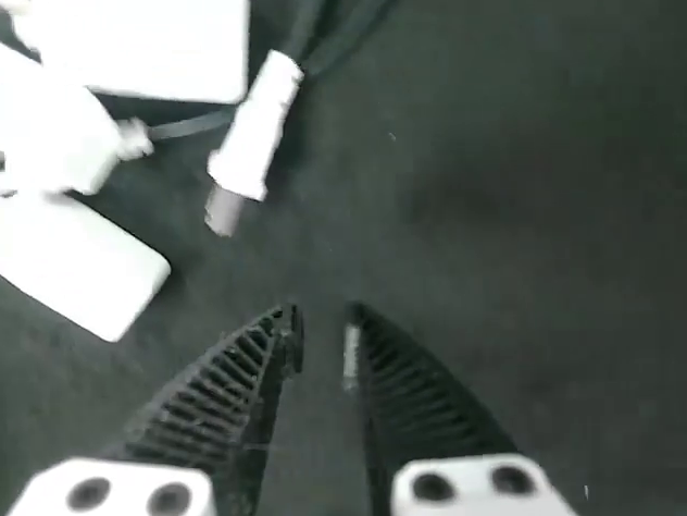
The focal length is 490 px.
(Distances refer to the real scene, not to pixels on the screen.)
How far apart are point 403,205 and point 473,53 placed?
0.05 m

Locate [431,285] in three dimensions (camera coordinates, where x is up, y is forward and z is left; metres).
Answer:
(-0.010, 0.175, -0.031)

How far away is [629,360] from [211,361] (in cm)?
15.8

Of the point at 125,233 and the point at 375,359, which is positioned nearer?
the point at 375,359

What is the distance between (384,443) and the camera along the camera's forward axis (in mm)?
86

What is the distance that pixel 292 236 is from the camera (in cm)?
16.8

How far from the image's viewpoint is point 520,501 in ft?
0.24

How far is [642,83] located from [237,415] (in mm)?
144

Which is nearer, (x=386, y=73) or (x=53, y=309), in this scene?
(x=386, y=73)

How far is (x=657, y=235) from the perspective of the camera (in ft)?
0.54

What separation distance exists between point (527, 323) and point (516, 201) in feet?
0.16

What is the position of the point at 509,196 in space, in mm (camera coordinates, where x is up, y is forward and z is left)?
(20, 160, -54)

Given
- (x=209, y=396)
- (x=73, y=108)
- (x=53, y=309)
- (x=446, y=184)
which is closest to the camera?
(x=209, y=396)

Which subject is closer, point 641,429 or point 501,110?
point 501,110

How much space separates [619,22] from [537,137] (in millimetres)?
37

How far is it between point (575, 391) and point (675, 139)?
9.7cm

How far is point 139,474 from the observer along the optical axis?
0.248ft

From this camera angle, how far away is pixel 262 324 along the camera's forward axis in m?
0.12

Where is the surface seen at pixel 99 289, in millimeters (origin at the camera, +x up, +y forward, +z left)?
(-11, 168, 83)

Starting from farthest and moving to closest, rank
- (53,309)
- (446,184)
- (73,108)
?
1. (53,309)
2. (446,184)
3. (73,108)

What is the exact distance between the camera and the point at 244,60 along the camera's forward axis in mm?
131

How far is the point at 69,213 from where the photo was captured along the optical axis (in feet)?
0.53

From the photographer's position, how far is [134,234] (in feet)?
0.55
